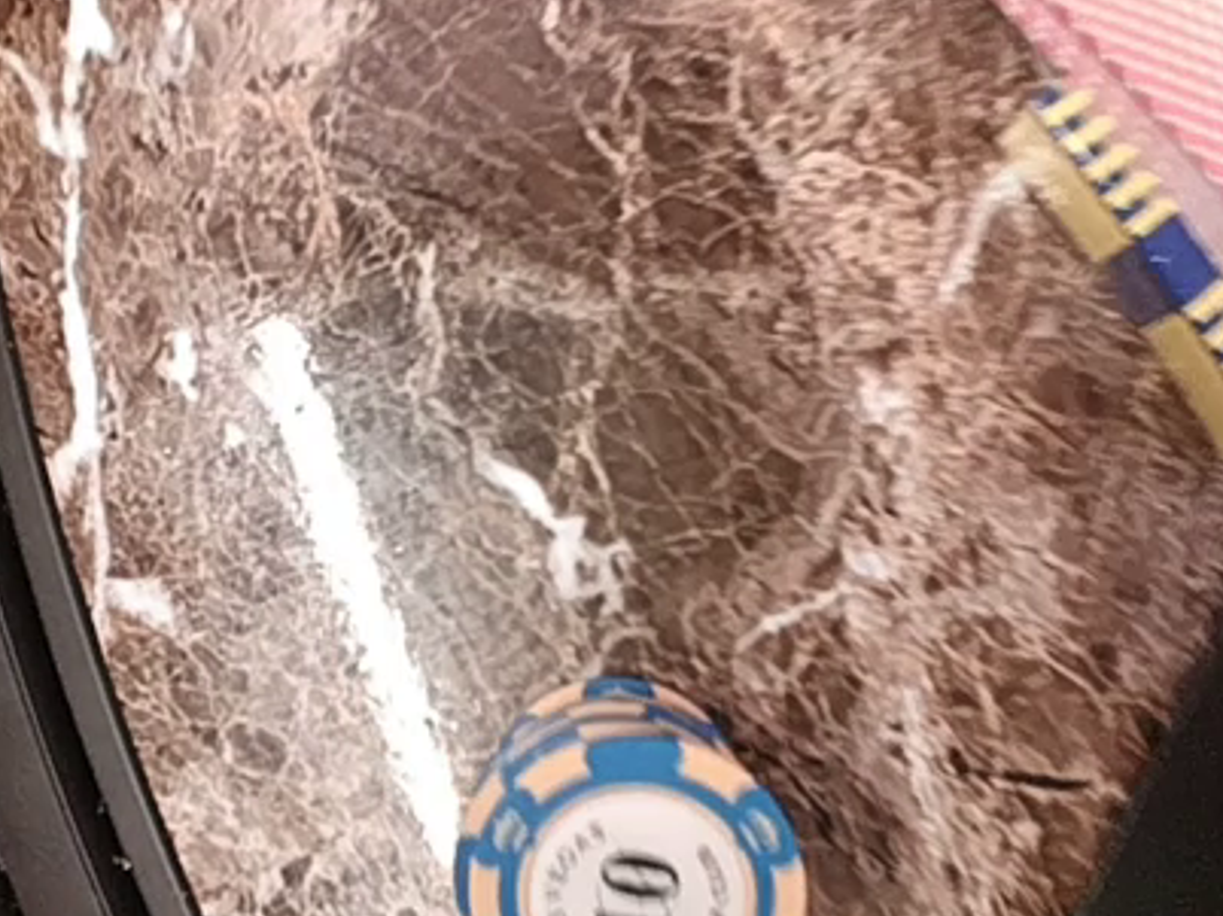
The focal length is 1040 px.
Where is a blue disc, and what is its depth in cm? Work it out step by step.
Position in the image: (631, 884)
Endpoints: (457, 887), (804, 887)
Size in the image = 804 - 457 = 347 px
Real size: about 4.1 cm
Distance from the camera = focal length * real size / size in the image = 1040 * 4.1 / 347 = 12.3 cm
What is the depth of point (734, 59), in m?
0.158
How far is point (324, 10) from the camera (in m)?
0.162
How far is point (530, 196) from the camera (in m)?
0.160
